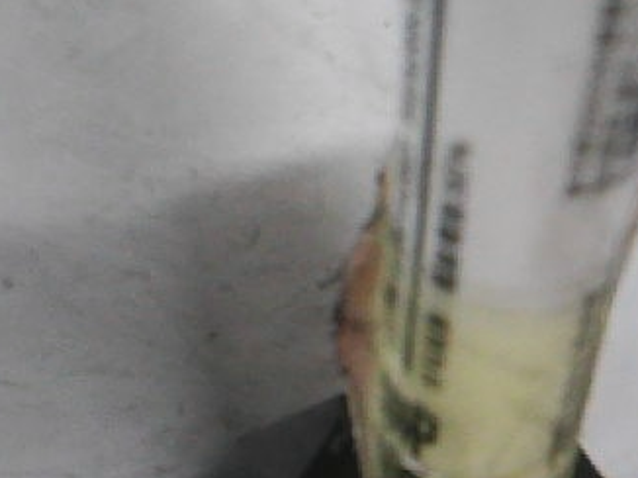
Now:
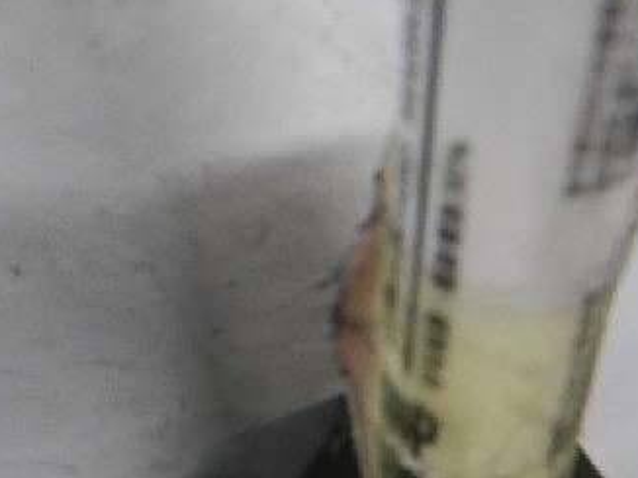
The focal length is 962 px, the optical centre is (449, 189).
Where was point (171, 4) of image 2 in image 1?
[149, 11]
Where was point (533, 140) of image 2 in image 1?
moved
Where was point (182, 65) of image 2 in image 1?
[164, 71]
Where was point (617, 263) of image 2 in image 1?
[614, 253]
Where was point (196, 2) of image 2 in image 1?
[175, 8]
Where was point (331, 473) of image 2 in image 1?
on the gripper
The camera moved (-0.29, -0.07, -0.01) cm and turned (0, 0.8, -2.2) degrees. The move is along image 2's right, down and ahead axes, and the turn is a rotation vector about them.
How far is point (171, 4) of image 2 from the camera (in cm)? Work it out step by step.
Same point in image 1: (149, 11)
Lens distortion: small
Without the rotation = (149, 11) rotated by (0, -0.8, 2.2) degrees = (141, -1)
Shift in x = 141 - 171 = -30 px
Pixels from centre = 141 - 449 = -308 px
Depth = (focal length * move right - pixels from centre * move ahead) / shift = (962 * (-0.29) - (-308) * (-0.01)) / (-30) = (-278.98 - 3.08) / (-30) = -282.06 / (-30) = 9.4 cm
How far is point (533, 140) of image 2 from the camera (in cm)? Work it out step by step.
Same point in image 1: it moved, so can't triangulate
Depth by eye ~ 5.6 cm
